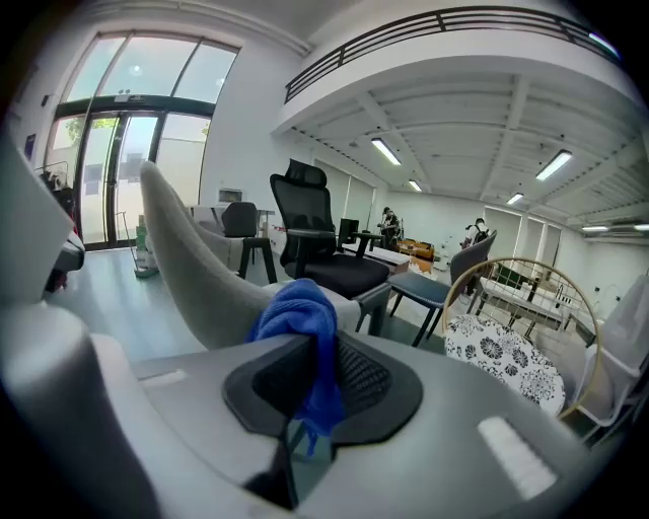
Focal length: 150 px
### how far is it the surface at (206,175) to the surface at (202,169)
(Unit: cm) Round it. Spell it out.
thirteen centimetres

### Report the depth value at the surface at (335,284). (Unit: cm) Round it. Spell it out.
sixty-nine centimetres

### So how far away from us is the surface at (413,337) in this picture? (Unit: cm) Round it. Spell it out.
ninety-five centimetres

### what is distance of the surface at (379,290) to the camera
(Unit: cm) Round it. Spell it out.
twenty-five centimetres

